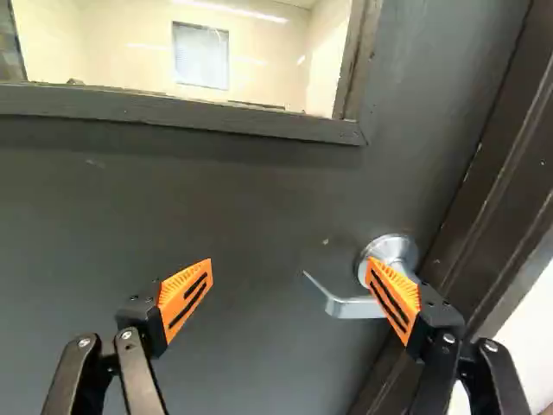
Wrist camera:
Judge whether the door seen at (216, 200) lies more than 100 millimeters away from the camera. Answer yes or no.

yes

please estimate depth for the lever handle seen at (349, 307)

202 millimeters

What's the distance to point (306, 155) from the camera position?

205 millimeters

How much distance separates the camera from point (434, 299)?

125 millimeters

From the camera's viewpoint, is point (129, 373) closer in than point (410, 389)? Answer yes or no.

yes

Tell me how far into the scene point (257, 352) sits, measured from the camera.

313 millimeters

